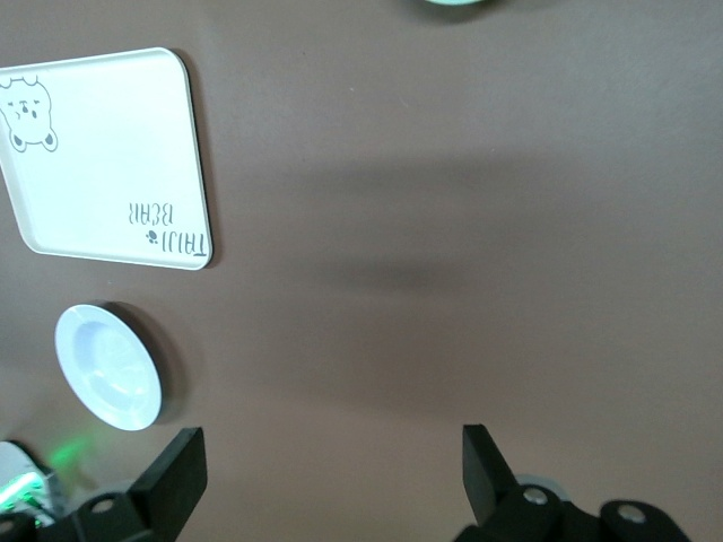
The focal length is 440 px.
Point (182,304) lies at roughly 0.618 m from the camera.
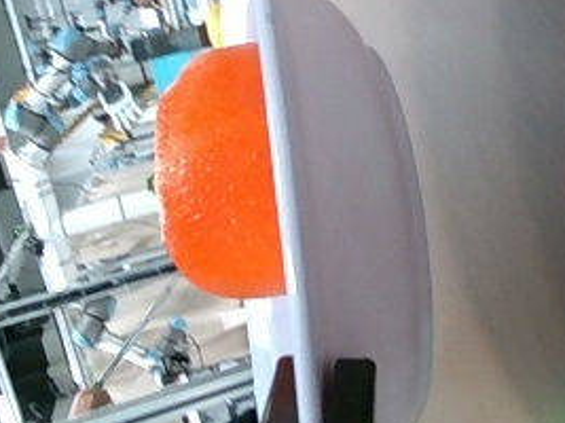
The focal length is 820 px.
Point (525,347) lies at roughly 0.340 m from the camera.
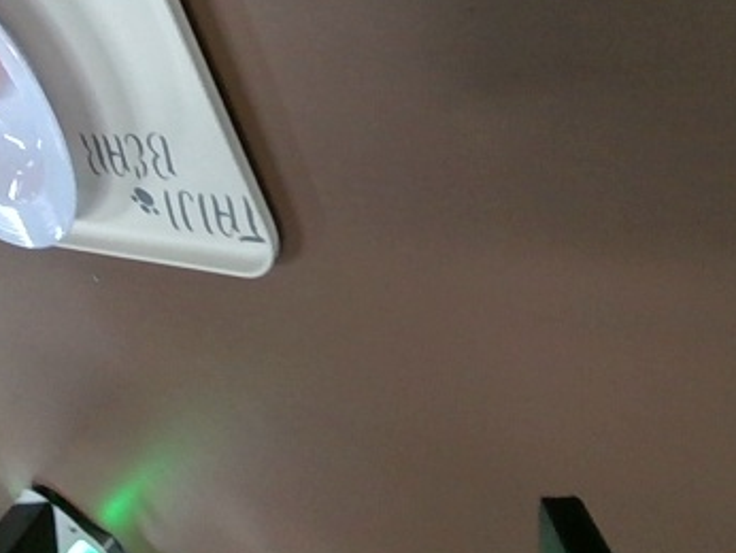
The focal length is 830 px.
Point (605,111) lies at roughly 0.288 m from the camera.
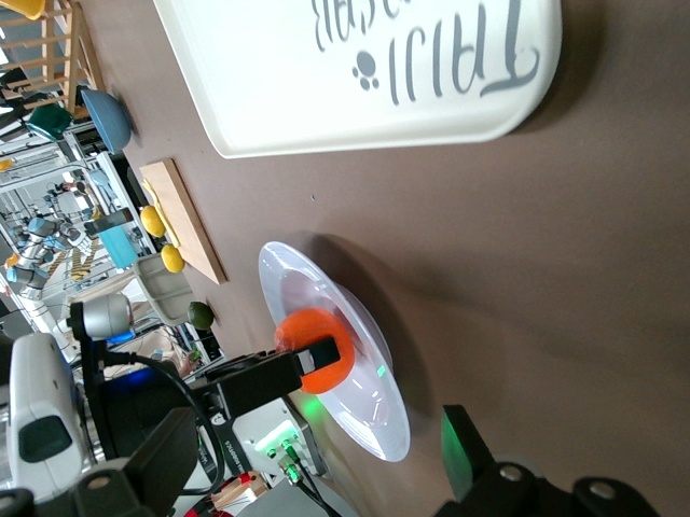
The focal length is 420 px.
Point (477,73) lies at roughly 0.163 m from the camera.
